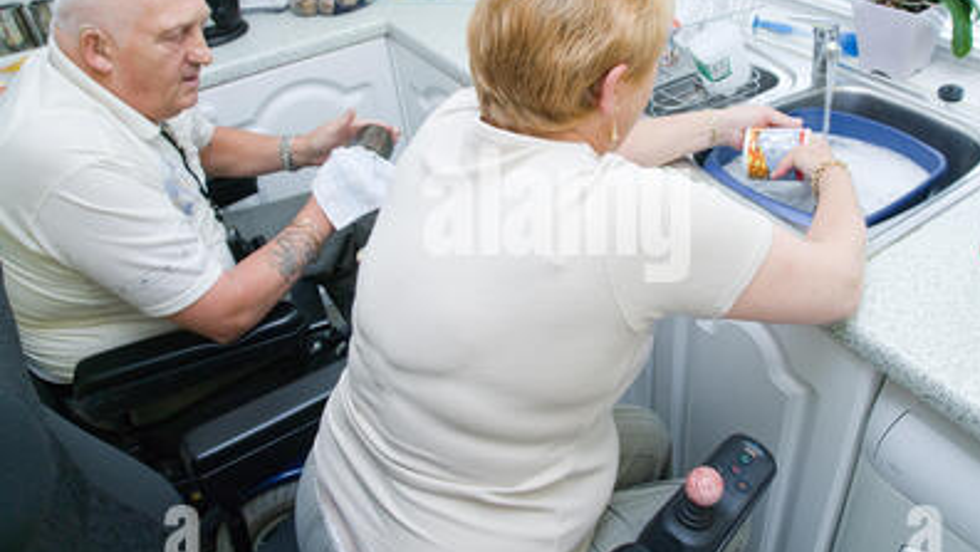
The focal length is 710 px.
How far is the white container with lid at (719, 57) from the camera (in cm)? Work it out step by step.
Endpoints: (698, 23), (737, 92)
True size: about 14.1 cm
Apparent size = sqrt((737 - 698)^2 + (92 - 23)^2) = 79 px
Distance = focal length * true size / apparent size = 710 * 14.1 / 79 = 126.7 cm
